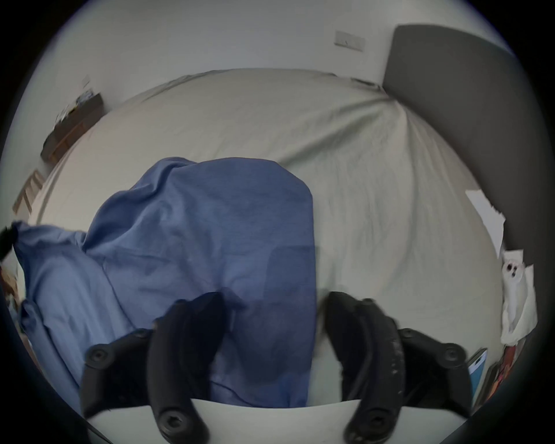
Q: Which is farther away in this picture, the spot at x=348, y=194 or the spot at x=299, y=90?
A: the spot at x=299, y=90
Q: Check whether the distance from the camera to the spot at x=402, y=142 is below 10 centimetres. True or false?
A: false
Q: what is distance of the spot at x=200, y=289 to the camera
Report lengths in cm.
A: about 10.1 centimetres
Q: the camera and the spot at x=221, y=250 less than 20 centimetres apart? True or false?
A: true
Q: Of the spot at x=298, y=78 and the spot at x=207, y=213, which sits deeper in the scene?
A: the spot at x=298, y=78
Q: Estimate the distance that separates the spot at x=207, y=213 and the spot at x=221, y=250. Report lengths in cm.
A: about 3.7 centimetres
